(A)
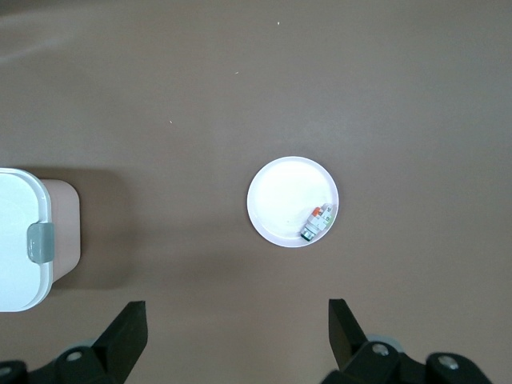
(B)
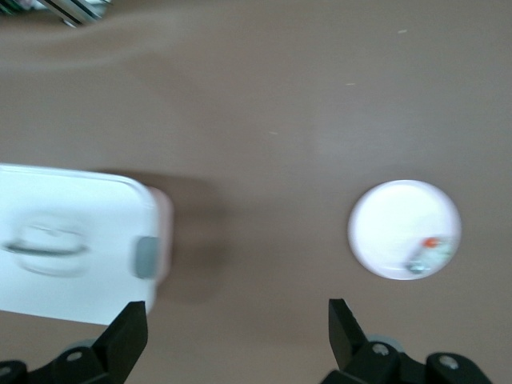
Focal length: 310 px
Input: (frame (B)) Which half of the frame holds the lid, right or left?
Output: left
